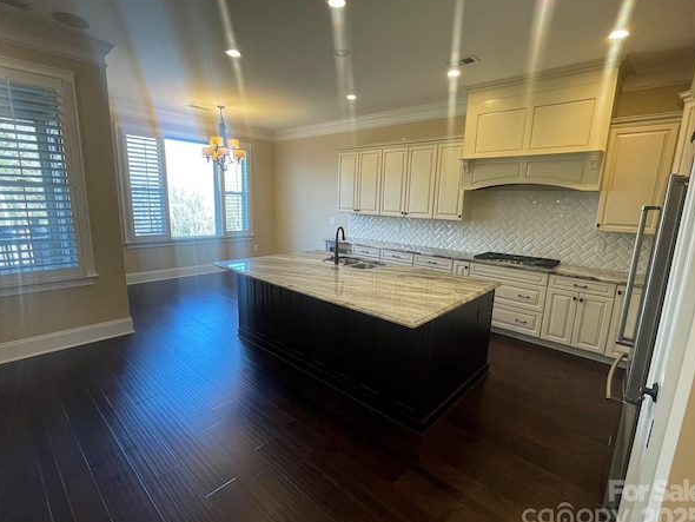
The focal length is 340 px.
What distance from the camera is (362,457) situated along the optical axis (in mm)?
1999

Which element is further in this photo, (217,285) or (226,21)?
(217,285)

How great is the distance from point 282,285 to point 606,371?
309cm

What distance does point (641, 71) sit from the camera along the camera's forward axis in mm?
3113

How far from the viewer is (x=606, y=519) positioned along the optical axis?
1.63m

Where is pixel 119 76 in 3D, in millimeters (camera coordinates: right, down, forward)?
(-2638, -2143, 3999)

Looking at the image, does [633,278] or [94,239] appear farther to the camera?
[94,239]

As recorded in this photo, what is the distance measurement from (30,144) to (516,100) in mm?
4608

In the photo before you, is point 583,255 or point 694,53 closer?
point 694,53

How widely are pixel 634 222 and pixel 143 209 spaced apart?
259 inches

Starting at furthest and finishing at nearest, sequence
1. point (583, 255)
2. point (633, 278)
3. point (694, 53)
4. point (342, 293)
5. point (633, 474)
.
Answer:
point (583, 255) > point (694, 53) > point (342, 293) > point (633, 278) > point (633, 474)

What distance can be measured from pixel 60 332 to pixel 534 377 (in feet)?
14.8

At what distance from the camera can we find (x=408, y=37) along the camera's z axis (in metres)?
2.77

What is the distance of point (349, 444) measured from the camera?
210 centimetres

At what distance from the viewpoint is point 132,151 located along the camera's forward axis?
5.42 meters

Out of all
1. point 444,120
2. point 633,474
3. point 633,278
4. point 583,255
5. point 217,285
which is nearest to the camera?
point 633,474

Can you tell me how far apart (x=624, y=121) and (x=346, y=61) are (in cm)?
263

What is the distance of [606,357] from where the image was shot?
10.7 feet

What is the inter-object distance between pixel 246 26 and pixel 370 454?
3.24 m

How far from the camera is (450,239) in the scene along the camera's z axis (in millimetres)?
4752

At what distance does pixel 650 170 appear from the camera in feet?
9.74

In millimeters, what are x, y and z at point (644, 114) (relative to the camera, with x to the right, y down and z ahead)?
(2727, -1336, 3061)

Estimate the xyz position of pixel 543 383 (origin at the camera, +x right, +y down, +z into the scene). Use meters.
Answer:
(1.70, 1.06, 2.88)
